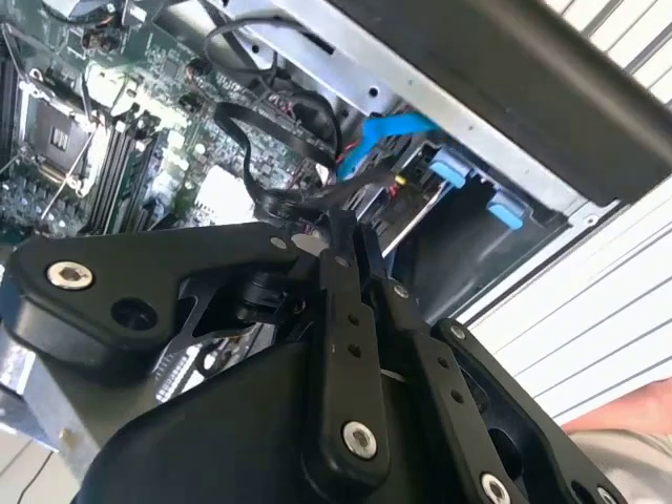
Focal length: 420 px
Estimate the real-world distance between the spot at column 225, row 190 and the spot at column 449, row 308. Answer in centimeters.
22.9 cm

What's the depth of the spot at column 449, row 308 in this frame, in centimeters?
22.2 cm

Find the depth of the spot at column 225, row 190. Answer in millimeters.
365 mm

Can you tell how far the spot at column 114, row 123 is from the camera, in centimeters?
34.4 cm

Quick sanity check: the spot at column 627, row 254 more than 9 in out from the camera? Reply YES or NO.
YES

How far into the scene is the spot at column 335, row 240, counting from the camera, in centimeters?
14.0 cm

